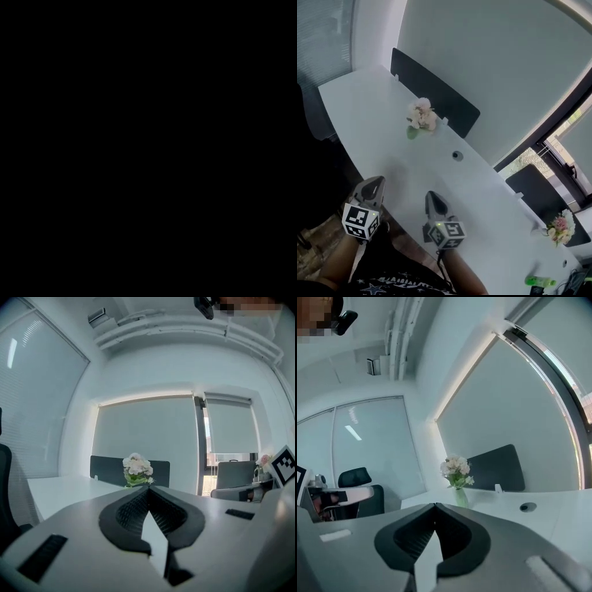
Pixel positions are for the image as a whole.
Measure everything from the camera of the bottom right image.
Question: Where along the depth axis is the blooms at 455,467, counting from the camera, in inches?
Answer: approximately 14.4 in

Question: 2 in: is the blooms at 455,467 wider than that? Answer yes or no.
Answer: yes

